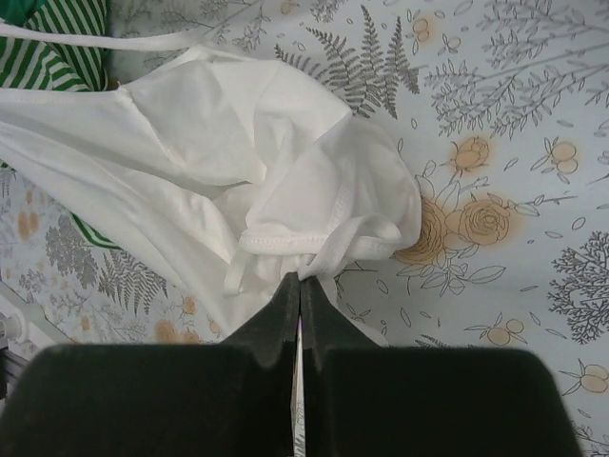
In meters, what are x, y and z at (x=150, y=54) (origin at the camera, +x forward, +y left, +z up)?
(0.366, 0.152, 0.176)

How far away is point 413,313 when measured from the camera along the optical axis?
243 millimetres

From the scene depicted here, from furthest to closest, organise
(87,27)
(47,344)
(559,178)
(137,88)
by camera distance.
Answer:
(47,344) > (87,27) > (137,88) > (559,178)

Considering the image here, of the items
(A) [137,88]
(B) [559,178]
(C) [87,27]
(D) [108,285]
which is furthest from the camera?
(D) [108,285]

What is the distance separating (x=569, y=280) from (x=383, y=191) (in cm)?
10.8

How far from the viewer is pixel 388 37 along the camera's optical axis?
235 millimetres

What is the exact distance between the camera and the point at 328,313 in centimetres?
9.8

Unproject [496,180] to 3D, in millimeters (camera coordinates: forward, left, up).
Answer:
(209, -107, 29)

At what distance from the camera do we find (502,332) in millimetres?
214

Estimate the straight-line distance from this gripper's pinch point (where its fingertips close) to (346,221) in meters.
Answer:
0.03

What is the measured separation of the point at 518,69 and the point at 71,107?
0.871 feet

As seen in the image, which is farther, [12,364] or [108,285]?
[12,364]

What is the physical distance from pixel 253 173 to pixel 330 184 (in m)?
0.08

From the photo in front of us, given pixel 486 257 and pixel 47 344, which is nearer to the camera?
pixel 486 257

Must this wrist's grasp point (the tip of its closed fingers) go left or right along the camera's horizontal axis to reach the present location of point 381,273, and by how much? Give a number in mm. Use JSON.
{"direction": "right", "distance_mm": 53}

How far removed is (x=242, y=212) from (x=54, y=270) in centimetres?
44.6

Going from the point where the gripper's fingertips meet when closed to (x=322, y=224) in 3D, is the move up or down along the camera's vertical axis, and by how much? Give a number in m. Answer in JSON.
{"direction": "up", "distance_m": 0.023}

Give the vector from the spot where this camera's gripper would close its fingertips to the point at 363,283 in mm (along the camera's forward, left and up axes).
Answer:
(112, -42, -16)

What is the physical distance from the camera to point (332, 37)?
0.26m

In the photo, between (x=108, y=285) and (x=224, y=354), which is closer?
(x=224, y=354)

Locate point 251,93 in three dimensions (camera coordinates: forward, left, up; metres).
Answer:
(0.217, 0.031, 0.081)

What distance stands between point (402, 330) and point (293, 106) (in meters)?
0.16

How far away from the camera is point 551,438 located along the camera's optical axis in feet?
0.09

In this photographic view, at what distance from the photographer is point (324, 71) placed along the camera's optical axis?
0.26 metres

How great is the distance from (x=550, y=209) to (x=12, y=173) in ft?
2.33

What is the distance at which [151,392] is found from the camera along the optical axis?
31mm

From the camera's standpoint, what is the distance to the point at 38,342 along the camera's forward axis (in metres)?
0.53
